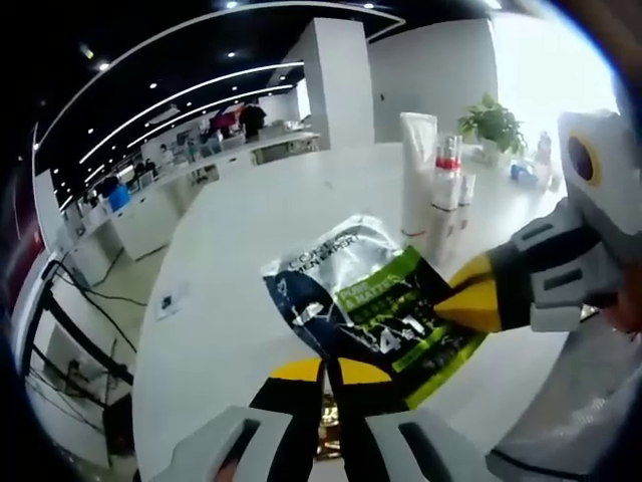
1. What is the direct line distance between pixel <313, 271> and pixel <232, 159>? Answer in meters.
A straight line from pixel <313, 271> to pixel <232, 159> would be 2.258 meters long.
2. which is nearer, pixel <232, 159> or pixel <381, 176>
Of pixel <381, 176> and pixel <232, 159>, the one nearer the lens is pixel <381, 176>.
3. Who is nearer to the camera, pixel <209, 283> or pixel <455, 167>?
Between pixel <209, 283> and pixel <455, 167>, the one that comes first in depth is pixel <455, 167>.
4. Which has the larger depth value, pixel <482, 328> or pixel <313, 271>?
Of the pair pixel <482, 328> and pixel <313, 271>, the one farther out is pixel <313, 271>.
5. Can you tell how far pixel <305, 182> is from the camera? Answer in meters.
Pixel <305, 182> sits 0.599 meters from the camera.
6. Estimate the distance that separates pixel <209, 283> and pixel <482, 328>. Answer in meters.
The distance of pixel <209, 283> from pixel <482, 328> is about 0.340 meters.
